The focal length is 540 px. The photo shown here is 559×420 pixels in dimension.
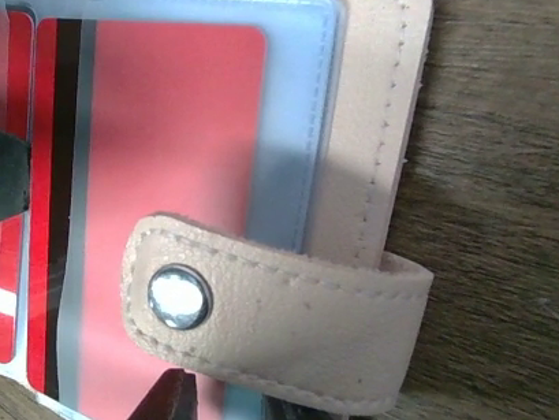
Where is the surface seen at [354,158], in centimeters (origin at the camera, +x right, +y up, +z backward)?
(1.2, 0.8, -8.6)

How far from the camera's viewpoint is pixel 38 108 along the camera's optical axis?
109 millimetres

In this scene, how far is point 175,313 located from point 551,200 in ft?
0.180

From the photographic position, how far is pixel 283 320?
7.4 centimetres

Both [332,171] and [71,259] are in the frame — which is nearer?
[332,171]

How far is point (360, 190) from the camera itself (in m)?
0.086

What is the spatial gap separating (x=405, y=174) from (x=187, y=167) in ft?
0.122

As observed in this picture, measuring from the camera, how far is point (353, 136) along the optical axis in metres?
0.085

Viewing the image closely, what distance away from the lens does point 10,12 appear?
109mm

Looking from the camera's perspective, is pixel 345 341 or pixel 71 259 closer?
pixel 345 341

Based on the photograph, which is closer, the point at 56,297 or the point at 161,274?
the point at 161,274

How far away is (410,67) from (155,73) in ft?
0.145

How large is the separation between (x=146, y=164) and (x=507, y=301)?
0.064 meters

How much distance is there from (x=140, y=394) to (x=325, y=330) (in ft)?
0.174

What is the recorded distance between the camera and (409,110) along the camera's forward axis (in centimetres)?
8.2

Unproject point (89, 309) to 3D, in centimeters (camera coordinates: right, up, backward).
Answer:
(-4.1, -2.1, -11.0)

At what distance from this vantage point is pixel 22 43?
109 mm

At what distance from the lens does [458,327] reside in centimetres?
8.5

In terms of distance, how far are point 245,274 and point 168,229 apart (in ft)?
0.042

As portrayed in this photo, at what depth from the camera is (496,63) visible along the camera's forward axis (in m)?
0.079

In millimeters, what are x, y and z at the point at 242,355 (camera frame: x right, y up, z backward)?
(-5, -21, -76)
